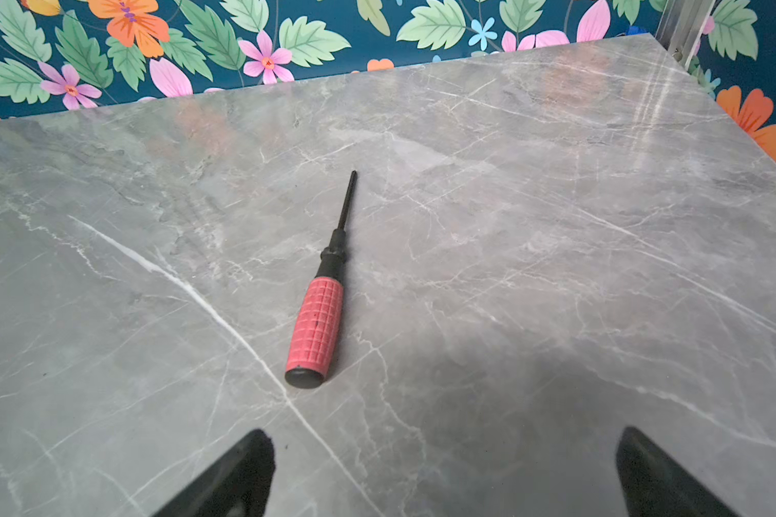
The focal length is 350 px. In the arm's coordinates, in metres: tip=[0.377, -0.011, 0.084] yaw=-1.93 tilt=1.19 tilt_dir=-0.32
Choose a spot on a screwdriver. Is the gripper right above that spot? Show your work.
Screwdriver: pixel (317, 324)
Spot straight below the gripper: (453, 490)
Error right in the image: about -0.065 m
Error up in the image: about 0.066 m
Image right, in the arm's axes = (cos(yaw), sin(yaw)) = (cos(-1.93), sin(-1.93)) = (-0.352, -0.936)
Image up, in the arm's axes = (-sin(yaw), cos(yaw)) = (0.936, -0.352)
Move = error right * image right + error up * image up = -0.065 * (-0.352, -0.936) + 0.066 * (0.936, -0.352) = (0.085, 0.038) m
Goal = tip + move = (0.377, -0.011) + (0.085, 0.038) = (0.462, 0.027) m
Distance to move = sqrt(0.085^2 + 0.038^2) = 0.093 m
Lined up (within 0.02 m)? 0.093 >= 0.02, so no
